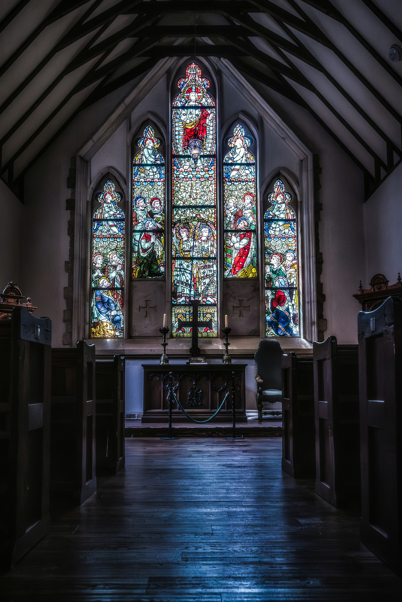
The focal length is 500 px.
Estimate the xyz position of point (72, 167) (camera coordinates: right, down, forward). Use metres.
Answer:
(-2.28, -2.36, 8.85)

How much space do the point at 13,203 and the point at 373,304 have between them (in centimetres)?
582

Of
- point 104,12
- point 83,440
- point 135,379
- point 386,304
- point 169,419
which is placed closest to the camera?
point 386,304

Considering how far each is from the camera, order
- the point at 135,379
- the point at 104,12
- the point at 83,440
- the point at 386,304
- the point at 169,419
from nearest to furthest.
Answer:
the point at 386,304
the point at 83,440
the point at 169,419
the point at 104,12
the point at 135,379

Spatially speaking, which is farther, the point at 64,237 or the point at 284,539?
the point at 64,237

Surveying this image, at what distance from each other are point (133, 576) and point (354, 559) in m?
0.82

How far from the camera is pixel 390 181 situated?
7731 millimetres

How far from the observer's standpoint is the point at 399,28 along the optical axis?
5.96m

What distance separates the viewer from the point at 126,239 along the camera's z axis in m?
8.99

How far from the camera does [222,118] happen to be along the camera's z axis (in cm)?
944

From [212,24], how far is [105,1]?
8.63 ft

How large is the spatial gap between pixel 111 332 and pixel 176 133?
3.90 metres

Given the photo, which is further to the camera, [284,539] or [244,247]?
[244,247]

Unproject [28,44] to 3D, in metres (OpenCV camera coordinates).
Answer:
(-2.14, -3.18, 6.23)

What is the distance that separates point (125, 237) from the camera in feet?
29.6

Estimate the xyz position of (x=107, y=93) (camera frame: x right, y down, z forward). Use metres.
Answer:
(-1.69, -3.75, 9.11)

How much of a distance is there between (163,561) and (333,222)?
25.7 feet

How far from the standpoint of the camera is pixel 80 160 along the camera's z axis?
8903mm

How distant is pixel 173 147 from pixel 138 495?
7.59m

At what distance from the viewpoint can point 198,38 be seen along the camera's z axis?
9367 mm

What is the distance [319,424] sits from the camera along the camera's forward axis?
9.65 feet

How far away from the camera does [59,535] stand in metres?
2.14

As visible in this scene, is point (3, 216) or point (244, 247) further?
point (244, 247)
